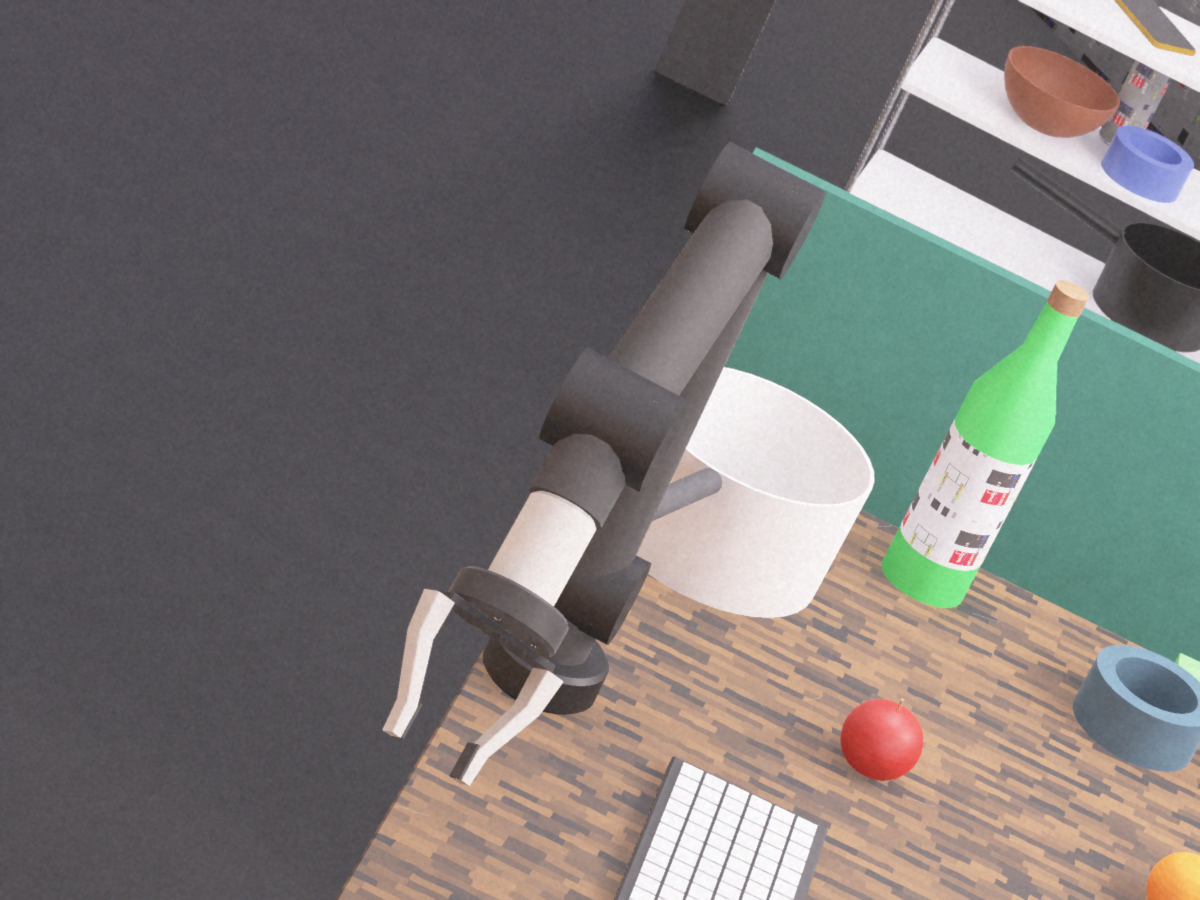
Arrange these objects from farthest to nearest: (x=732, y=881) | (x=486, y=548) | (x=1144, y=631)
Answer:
(x=486, y=548) > (x=1144, y=631) > (x=732, y=881)

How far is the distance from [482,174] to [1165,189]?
42.80 inches

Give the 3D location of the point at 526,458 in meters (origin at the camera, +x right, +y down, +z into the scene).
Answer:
(-0.094, 0.011, 5.457)

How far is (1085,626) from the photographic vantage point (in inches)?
145.88

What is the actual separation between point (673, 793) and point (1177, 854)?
1.398ft

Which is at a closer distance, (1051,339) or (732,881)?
(732,881)

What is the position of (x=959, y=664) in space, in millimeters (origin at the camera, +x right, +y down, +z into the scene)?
(299, 179, 3557)

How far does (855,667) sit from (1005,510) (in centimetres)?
21.5

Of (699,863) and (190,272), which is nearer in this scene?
(699,863)

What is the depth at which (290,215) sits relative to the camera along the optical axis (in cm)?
577.5

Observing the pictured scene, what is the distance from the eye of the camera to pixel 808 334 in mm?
4060

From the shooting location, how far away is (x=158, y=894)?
4360 mm

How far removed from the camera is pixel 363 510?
5.182 metres

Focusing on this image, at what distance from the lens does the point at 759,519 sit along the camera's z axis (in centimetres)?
343.1

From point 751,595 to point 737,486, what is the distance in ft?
0.343

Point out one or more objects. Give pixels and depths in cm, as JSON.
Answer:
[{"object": "bottle", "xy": [983, 462], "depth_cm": 355.9}]

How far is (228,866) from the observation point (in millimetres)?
4449

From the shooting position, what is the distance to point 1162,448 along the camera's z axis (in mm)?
4022
